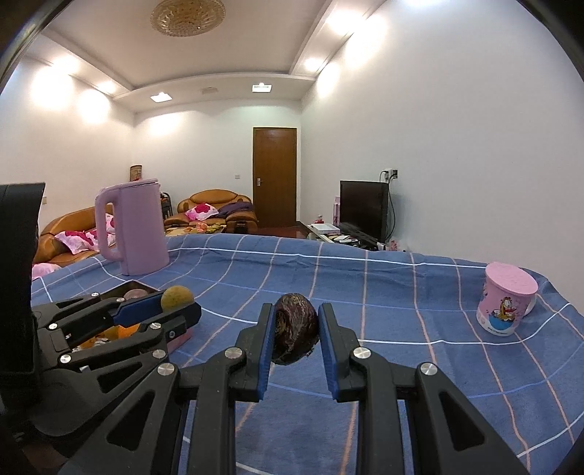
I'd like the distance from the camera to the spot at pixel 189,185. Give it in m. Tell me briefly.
Around 3.87 metres.
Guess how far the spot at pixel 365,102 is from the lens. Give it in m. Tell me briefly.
1.70 metres, roughly.
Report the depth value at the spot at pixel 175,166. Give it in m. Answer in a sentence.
The camera is 3.71 metres from the spot at pixel 175,166.
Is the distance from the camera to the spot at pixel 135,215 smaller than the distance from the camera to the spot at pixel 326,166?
yes
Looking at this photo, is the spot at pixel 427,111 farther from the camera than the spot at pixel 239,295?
yes
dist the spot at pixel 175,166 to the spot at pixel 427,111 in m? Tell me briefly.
Around 4.22 metres.
